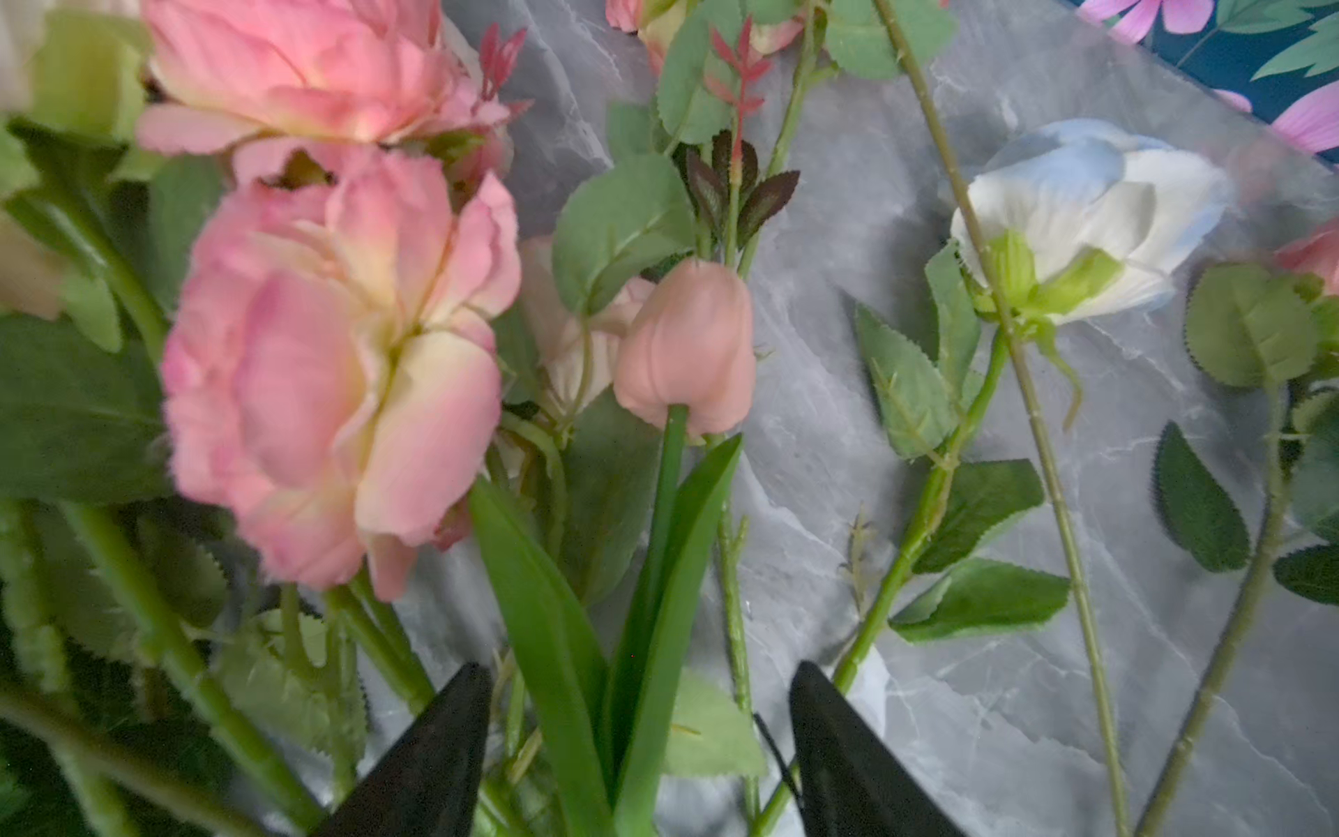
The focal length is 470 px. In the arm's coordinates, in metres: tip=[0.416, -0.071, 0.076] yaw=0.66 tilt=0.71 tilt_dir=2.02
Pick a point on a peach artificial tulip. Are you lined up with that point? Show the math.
Peach artificial tulip: at (685, 347)
Where the gripper would land if lowered straight down: (647, 683)
Offset right in the image ≈ 0.006 m
Offset up in the image ≈ 0.064 m
Image right, in the arm's axes = (cos(yaw), sin(yaw)) = (cos(0.66), sin(0.66)) = (0.790, 0.613)
Image up, in the arm's axes = (-sin(yaw), cos(yaw)) = (-0.613, 0.790)
Move = offset right * image right + offset up * image up = 0.006 * (0.790, 0.613) + 0.064 * (-0.613, 0.790) = (-0.034, 0.054) m
Goal = tip + move = (0.416, -0.071) + (-0.034, 0.054) = (0.382, -0.017) m
Distance to move = sqrt((-0.034)^2 + 0.054^2) = 0.064 m
Lined up (within 0.02 m)? 0.064 >= 0.02, so no
